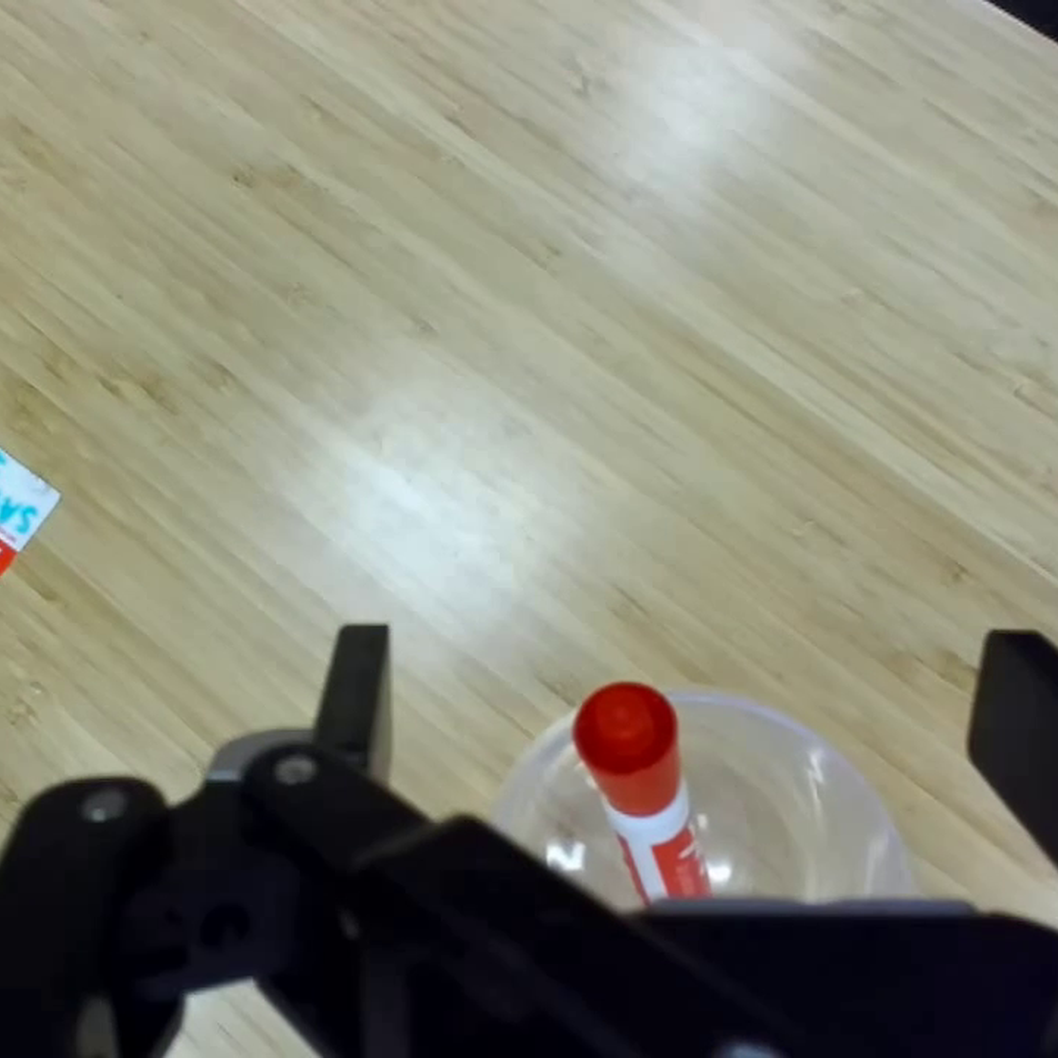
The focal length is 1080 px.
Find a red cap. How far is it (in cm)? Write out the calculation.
Location: (628, 717)
Endpoints: (579, 753), (677, 746)
Size in pixels = √((677 - 579)² + (753 - 746)²) = 98 px
True size ≈ 1.7 cm
Distance = focal length · true size / size in pixels = 1080 · 1.7 / 98 = 18.7 cm
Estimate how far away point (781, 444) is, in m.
0.342
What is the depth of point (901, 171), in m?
0.354
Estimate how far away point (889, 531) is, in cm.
33.4
